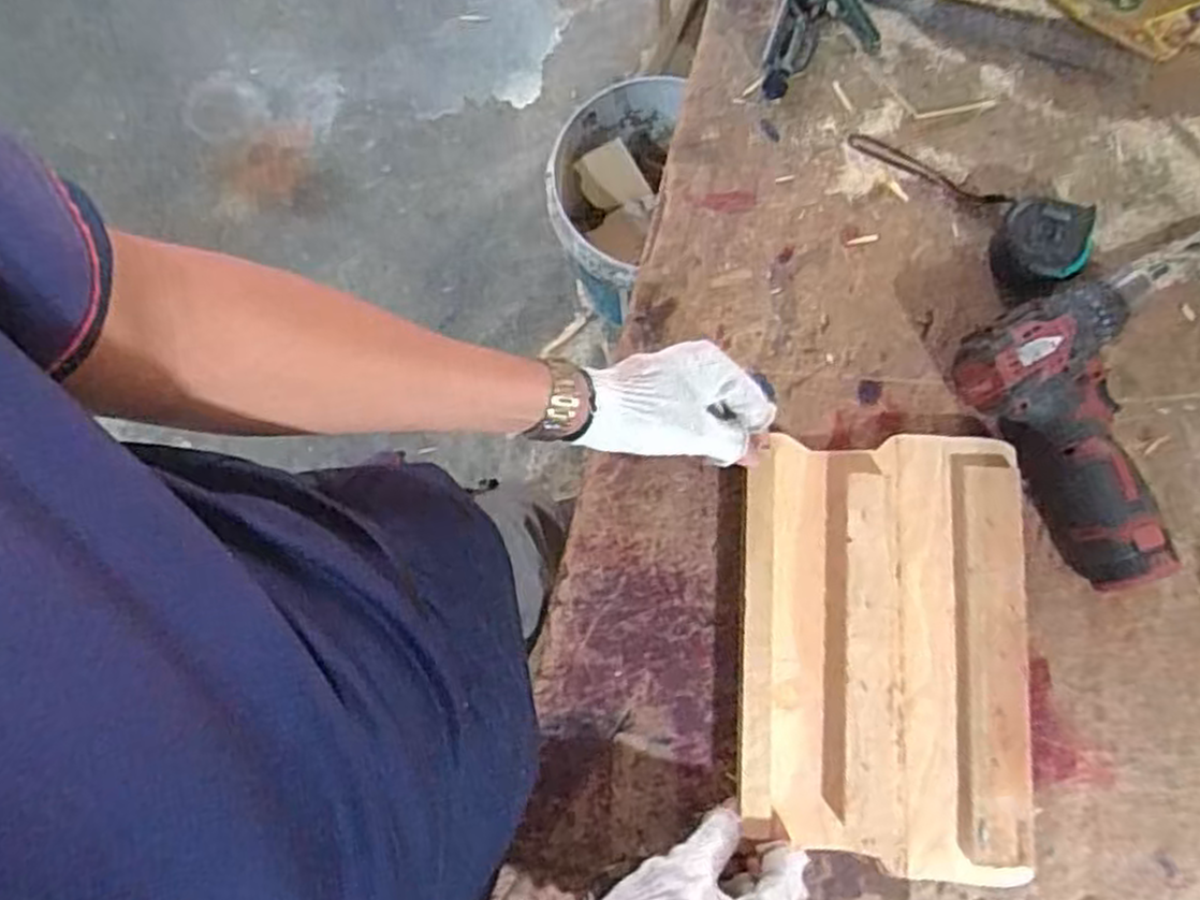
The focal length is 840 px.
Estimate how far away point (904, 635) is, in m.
0.55
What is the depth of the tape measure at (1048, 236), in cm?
62.1
